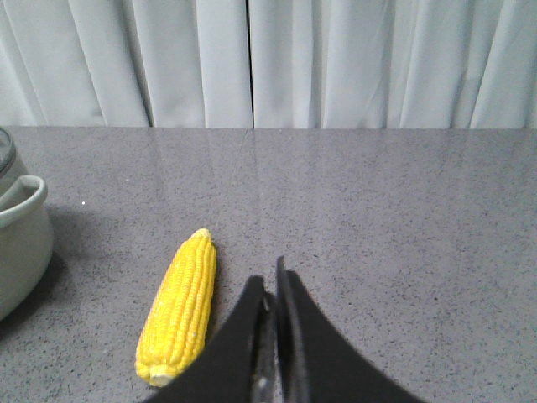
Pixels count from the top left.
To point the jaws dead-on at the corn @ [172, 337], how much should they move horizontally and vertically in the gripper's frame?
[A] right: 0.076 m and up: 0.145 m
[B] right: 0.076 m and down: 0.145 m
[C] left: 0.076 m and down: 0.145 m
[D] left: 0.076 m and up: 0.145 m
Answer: C
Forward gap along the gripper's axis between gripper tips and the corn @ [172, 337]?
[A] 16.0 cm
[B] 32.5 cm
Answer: A
